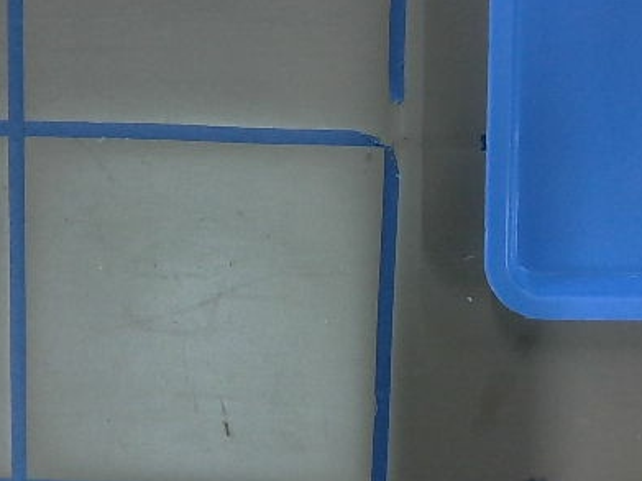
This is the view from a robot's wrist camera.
Say the depth of the tray located at <516, 286>. I need it in cm. Round it.
=> 46
Work out how far the surface at <76, 334> is from the camera's viewpoint. I need it in cm. Round it.
=> 51
Depth estimate for the surface at <641, 28>, please. I need it in cm. Round it.
=> 46
Please give distance of the surface at <76, 334> from the tray located at <516, 286>. I need it in cm. Round it.
=> 29
